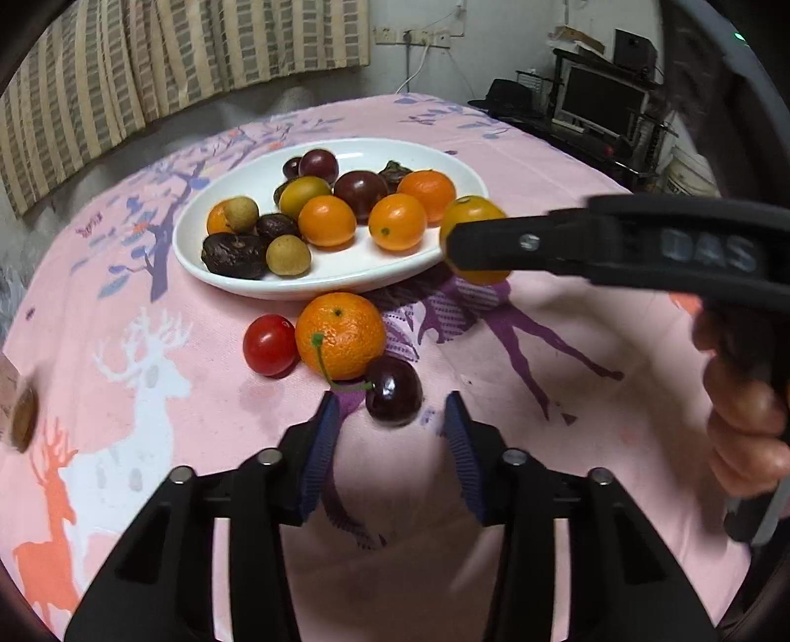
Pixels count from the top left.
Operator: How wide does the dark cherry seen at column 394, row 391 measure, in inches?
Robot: 1.0 in.
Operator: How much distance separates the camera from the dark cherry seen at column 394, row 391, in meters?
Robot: 0.125 m.
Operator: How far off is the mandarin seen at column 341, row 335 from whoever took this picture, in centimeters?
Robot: 13.3 cm.
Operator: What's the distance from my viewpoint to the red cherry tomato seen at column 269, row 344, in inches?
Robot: 5.4 in.
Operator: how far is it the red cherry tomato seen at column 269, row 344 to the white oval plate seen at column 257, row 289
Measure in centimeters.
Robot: 2.9 cm.
